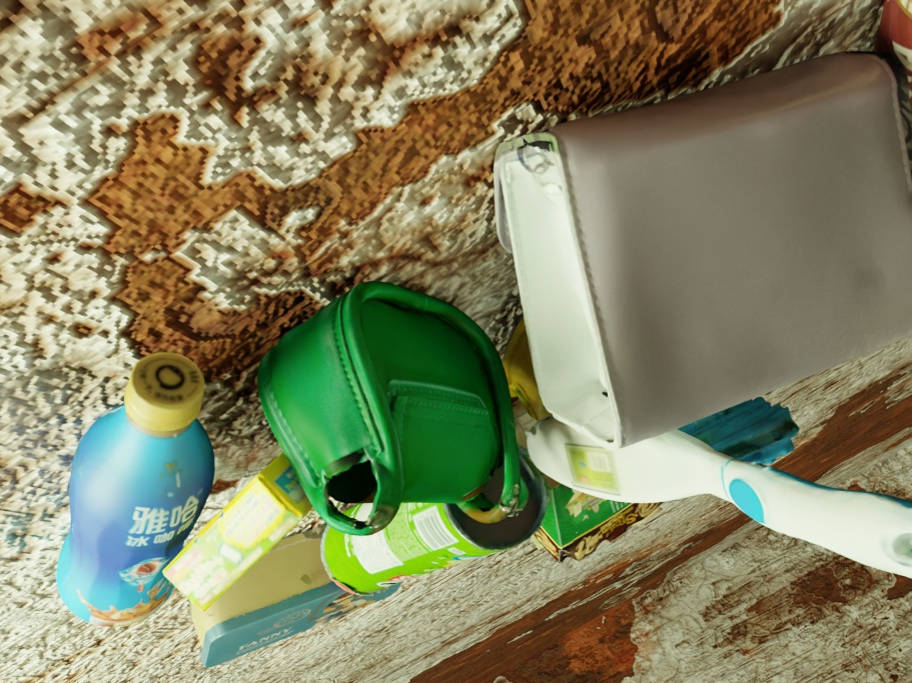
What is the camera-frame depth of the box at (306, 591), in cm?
73.8
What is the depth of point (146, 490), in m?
0.43
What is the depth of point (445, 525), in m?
0.59
